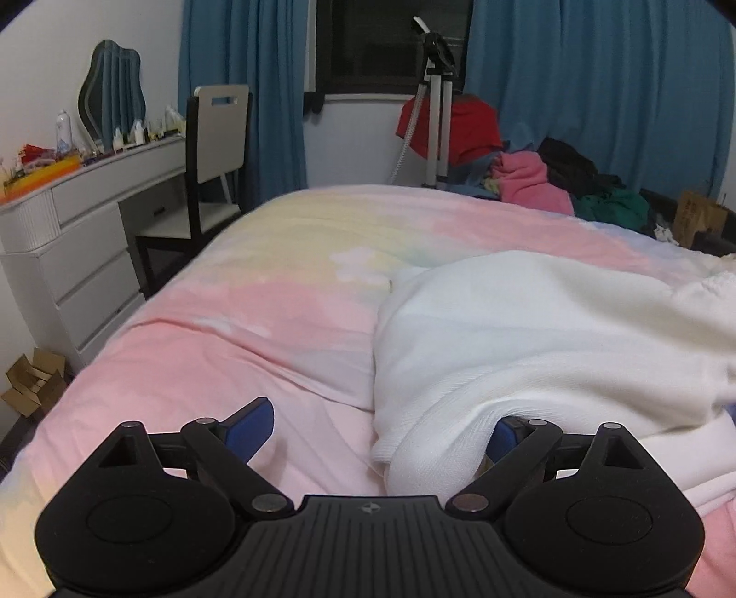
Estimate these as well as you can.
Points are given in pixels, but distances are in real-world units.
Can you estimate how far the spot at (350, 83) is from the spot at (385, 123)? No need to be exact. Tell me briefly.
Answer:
Roughly 0.3 meters.
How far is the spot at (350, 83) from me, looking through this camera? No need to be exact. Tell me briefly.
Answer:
Close to 1.5 meters.
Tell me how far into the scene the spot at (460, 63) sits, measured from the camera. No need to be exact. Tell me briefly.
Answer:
Roughly 1.3 meters from the viewpoint.
